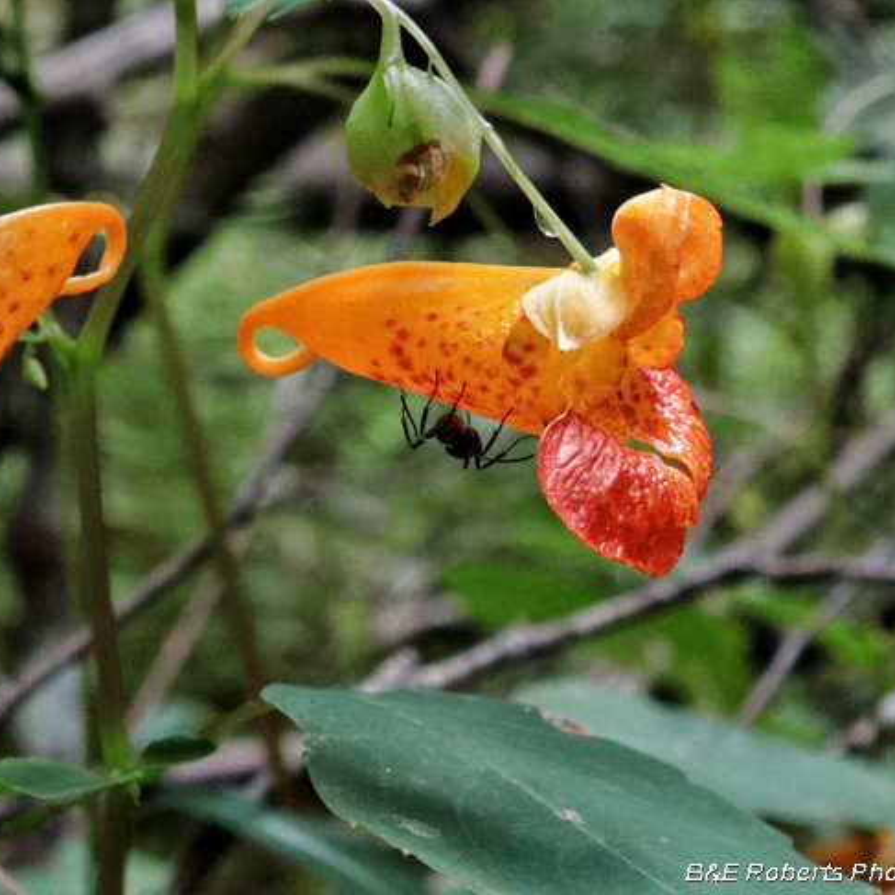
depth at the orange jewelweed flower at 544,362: 9 cm
